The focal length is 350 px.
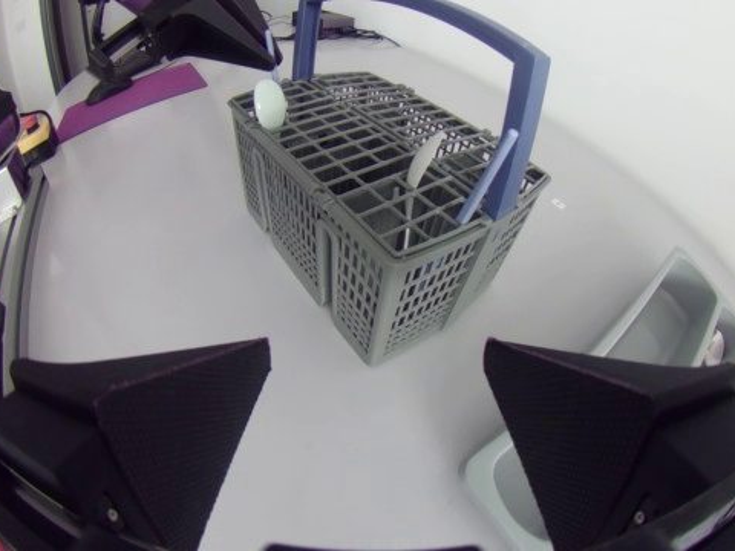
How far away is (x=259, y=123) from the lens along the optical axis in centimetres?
21.6

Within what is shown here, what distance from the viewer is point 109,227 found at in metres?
0.307

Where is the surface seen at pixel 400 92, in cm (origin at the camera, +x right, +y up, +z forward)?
(2.8, 16.0, 27.4)

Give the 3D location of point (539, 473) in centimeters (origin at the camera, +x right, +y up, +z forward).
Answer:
(3.9, -4.7, 6.4)

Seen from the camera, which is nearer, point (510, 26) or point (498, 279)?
point (498, 279)

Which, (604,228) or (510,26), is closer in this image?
(604,228)

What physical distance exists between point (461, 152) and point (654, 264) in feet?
1.149

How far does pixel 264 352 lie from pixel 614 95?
692 mm

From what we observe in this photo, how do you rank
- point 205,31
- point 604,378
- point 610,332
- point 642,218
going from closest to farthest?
point 604,378, point 205,31, point 610,332, point 642,218

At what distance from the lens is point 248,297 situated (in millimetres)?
272

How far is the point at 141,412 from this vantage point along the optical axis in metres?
0.045

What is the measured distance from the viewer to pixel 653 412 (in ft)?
0.117

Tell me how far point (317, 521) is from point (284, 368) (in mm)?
110

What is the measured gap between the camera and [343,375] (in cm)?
23.8

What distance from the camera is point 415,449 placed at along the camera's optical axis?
0.680ft

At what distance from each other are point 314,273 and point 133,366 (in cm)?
19.5

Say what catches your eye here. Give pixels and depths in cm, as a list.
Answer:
- basket (363, 230): 16.1 cm

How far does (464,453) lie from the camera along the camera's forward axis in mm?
206
